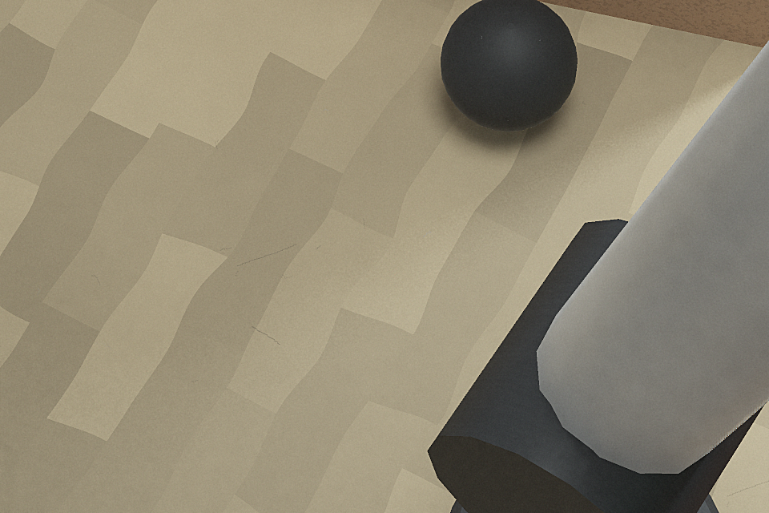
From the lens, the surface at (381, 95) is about 41.1 inches away.
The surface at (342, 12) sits 41.9 inches from the camera.
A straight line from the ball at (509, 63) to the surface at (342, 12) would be 4.2 inches long.
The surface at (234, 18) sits 41.9 inches from the camera.
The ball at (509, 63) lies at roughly 38.9 inches from the camera.
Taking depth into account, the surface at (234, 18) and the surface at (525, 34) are 5.7 inches apart.
